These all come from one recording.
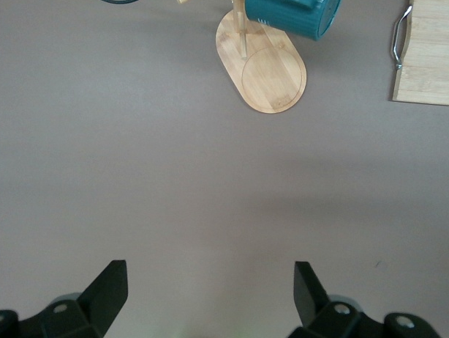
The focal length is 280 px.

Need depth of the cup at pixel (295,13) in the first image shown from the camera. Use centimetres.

Along the camera's viewing axis, the cup at pixel (295,13) in the first image shown is 32.3 cm out.

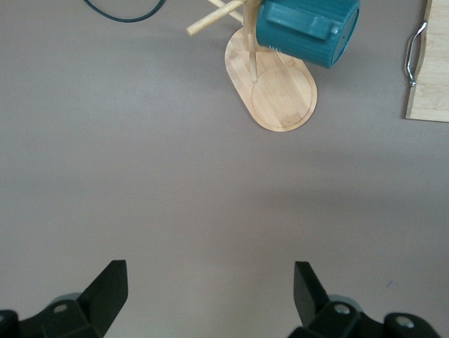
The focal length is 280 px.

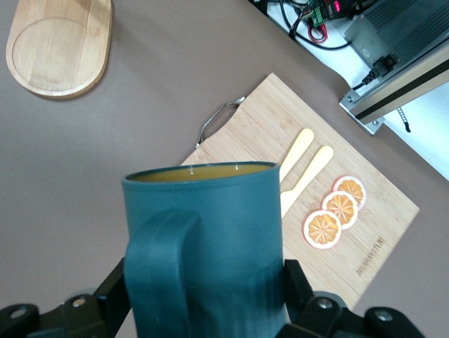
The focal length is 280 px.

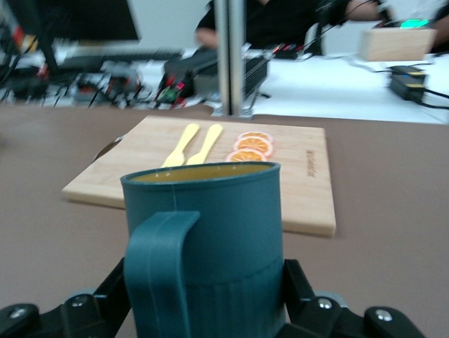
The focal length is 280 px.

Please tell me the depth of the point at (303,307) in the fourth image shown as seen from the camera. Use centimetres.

The depth of the point at (303,307) in the fourth image shown is 11.3 cm.

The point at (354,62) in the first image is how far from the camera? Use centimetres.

The estimated depth of the point at (354,62) in the first image from the camera is 56.4 cm.

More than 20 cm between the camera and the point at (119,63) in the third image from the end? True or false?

True

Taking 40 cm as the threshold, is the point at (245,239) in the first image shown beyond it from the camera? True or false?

True

